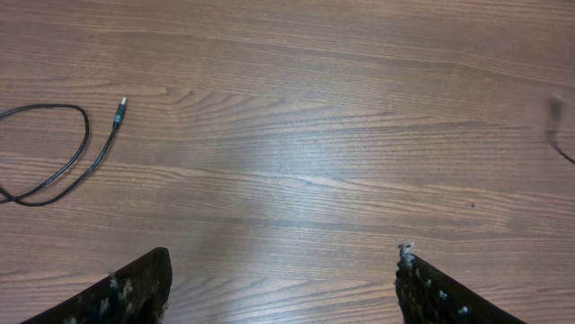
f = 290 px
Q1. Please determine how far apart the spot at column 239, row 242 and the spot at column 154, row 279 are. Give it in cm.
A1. They're about 37.9 centimetres apart.

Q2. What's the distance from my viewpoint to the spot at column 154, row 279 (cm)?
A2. I'd say 8.4 centimetres.

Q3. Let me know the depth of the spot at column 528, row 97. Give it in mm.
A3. Its depth is about 534 millimetres.

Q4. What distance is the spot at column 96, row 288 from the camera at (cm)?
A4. It's about 6.5 centimetres away.

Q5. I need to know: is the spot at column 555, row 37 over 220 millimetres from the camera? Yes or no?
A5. Yes

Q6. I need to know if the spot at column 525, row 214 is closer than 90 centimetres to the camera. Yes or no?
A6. Yes

